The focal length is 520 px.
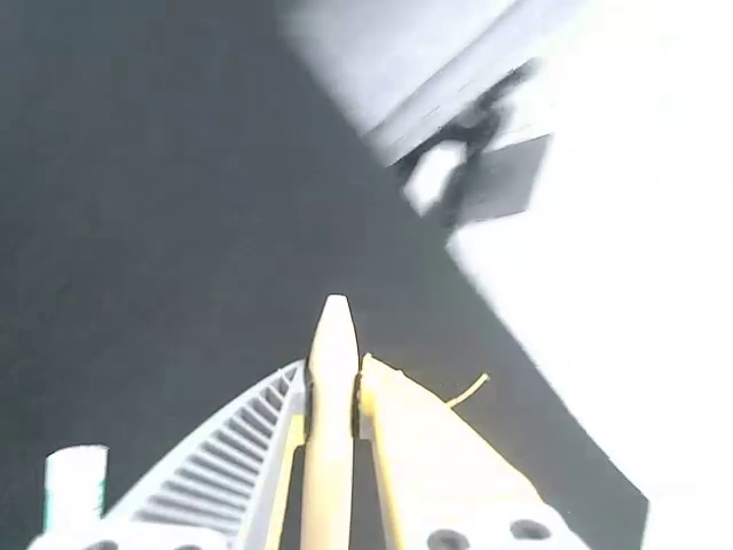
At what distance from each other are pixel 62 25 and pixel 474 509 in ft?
1.190

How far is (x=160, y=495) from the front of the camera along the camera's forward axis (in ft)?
0.273

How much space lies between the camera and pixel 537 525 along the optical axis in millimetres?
79

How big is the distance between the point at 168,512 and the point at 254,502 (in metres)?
0.013

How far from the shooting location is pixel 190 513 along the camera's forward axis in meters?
0.081

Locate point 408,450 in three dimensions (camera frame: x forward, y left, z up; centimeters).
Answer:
(9.9, -0.8, -3.4)

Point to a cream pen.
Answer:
(329, 460)

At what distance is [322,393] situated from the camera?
5.20 inches

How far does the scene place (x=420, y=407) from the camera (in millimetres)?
116

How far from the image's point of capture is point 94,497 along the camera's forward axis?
256 mm

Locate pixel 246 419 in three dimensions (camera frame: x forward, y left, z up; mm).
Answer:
(108, 25, -30)

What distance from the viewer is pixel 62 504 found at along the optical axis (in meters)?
0.246

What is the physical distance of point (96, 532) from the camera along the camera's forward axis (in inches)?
2.88
